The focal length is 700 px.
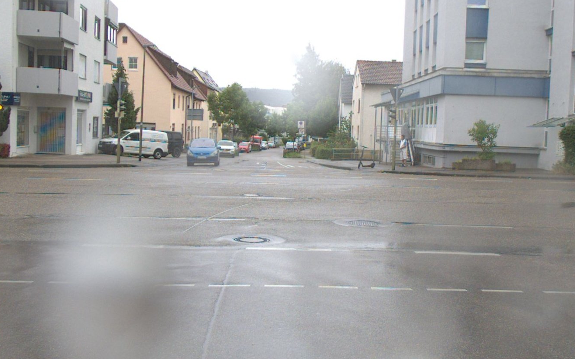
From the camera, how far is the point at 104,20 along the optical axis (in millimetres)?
47202

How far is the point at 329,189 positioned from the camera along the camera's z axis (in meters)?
22.9

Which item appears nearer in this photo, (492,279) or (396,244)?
(492,279)

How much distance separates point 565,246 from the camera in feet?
43.8

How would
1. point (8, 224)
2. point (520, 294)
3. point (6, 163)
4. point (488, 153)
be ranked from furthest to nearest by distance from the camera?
point (488, 153) > point (6, 163) > point (8, 224) > point (520, 294)

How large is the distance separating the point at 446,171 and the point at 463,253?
67.8 ft

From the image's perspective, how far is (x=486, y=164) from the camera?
3349 centimetres

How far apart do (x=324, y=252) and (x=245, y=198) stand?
838 cm

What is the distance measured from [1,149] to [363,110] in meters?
46.5

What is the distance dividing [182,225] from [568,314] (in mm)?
9092

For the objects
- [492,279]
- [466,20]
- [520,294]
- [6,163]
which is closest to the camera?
[520,294]

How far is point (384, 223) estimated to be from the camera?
51.3 ft

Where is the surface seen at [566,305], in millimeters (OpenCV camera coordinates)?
(3232, 1383, 8147)

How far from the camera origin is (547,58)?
122ft

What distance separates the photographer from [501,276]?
9.94m

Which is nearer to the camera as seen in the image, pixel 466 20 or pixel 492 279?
pixel 492 279

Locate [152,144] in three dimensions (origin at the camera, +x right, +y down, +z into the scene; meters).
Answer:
(-9.16, -2.27, 47.31)

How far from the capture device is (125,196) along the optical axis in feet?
65.6

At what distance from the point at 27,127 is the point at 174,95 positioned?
28913 millimetres

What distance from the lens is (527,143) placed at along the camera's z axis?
37457 mm

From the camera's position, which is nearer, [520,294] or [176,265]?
[520,294]

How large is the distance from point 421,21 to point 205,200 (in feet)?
96.5

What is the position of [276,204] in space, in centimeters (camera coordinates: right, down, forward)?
(-30, 63, 1901)
